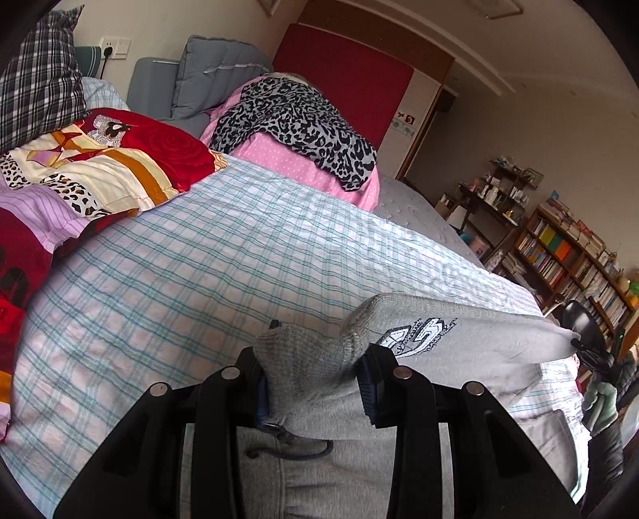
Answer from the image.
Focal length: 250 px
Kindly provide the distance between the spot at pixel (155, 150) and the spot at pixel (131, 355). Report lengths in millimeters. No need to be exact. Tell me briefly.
~351 mm
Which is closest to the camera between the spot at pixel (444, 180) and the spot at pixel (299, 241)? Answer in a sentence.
That's the spot at pixel (299, 241).
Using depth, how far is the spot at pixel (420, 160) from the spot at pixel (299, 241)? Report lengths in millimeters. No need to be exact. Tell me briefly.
Best guess: 5356 mm.
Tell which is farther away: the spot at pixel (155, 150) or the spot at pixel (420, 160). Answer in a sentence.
The spot at pixel (420, 160) sits farther back.
